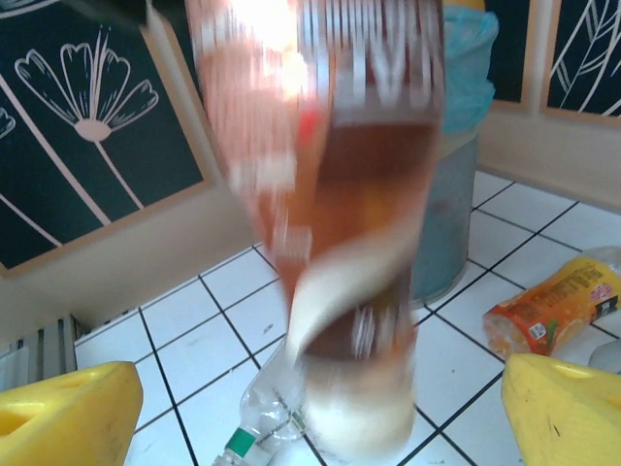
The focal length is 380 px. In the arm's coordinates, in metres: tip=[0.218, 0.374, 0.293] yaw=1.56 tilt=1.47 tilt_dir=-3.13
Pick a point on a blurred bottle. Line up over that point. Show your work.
Blurred bottle: at (340, 244)
Spot straight below the gripper: (320, 385)
Gap right in the picture ≈ 0.012 m
Gap up in the picture ≈ 0.008 m
Picture right, in the arm's axes = (cos(yaw), sin(yaw)) = (cos(1.56), sin(1.56)) = (0.011, 1.000)
Picture up, in the arm's axes = (-sin(yaw), cos(yaw)) = (-1.000, 0.011)
Move = gap right × picture right + gap up × picture up = 0.012 × (0.011, 1.000) + 0.008 × (-1.000, 0.011) = (-0.008, 0.012) m
Goal = tip + move = (0.218, 0.374) + (-0.008, 0.012) = (0.210, 0.386) m
Distance to move = √((-0.008)² + 0.012²) = 0.014 m
Lined up to begin with (within 0.02 m)? 0.014 < 0.02, so yes
